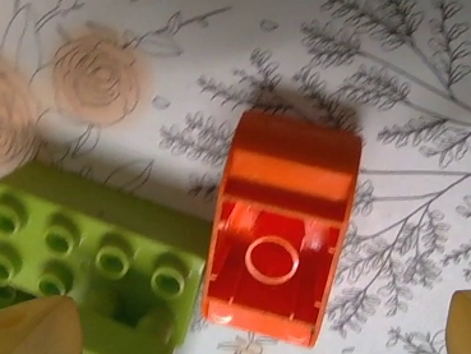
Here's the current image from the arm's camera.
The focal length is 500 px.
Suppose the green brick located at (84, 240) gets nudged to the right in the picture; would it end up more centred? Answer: yes
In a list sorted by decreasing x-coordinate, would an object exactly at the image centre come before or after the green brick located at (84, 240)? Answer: before
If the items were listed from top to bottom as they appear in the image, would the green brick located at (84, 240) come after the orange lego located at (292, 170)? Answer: yes
